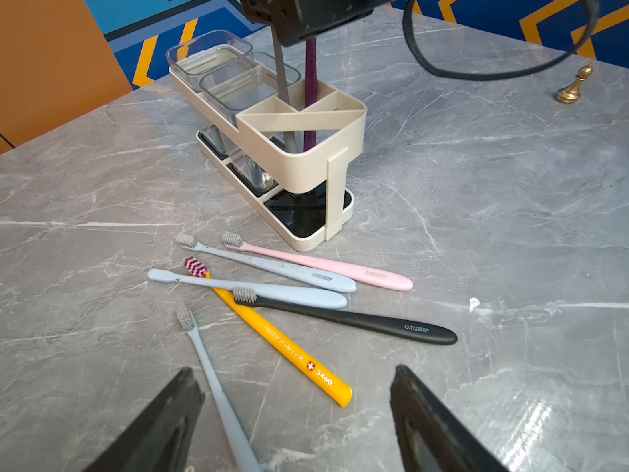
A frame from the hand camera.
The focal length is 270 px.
How far is the holder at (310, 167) laterally from where the fingertips are? A rough figure will do. Write numbers in words. -> right: one centimetre
How far am I from the loose brushes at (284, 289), measured at the fingertips? A rough figure will do. Write numbers in words. -> fifteen centimetres
Compute the distance along the gripper's forward axis from the finger tips to the holder. A rough figure will do. Write numbers in words. -> thirteen centimetres
Homework: given the wrist camera view, must the robot's hand move up or down to point directly at the holder? -> up
